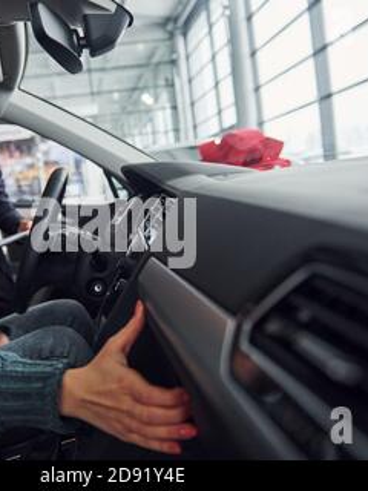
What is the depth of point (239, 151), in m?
1.798
